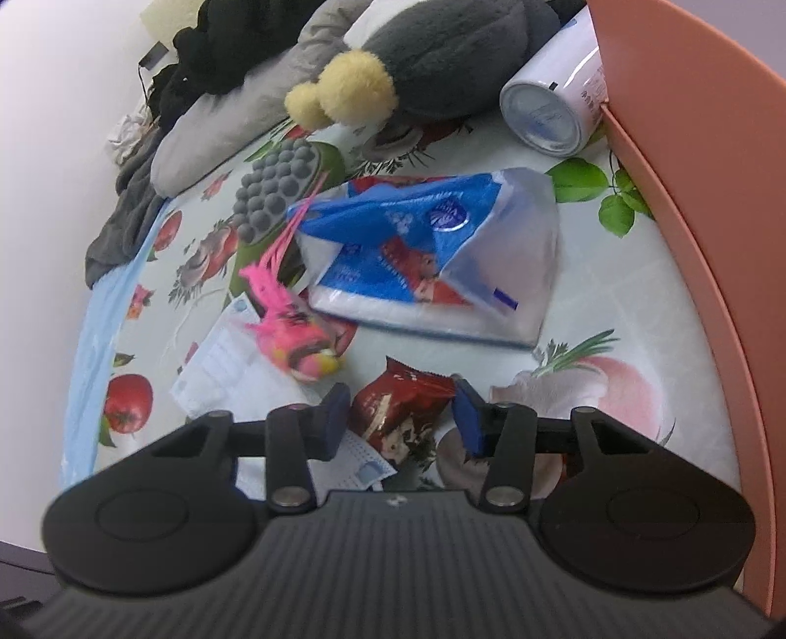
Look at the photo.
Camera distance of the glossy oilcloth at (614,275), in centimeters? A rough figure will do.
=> About 16 centimeters.
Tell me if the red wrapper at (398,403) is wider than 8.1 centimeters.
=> No.
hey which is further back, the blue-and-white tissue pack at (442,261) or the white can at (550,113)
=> The white can.
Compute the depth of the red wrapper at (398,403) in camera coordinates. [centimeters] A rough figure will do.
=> About 14 centimeters.
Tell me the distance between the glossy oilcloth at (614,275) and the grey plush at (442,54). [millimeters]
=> About 152 millimeters.
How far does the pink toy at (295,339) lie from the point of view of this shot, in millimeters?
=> About 170 millimeters.
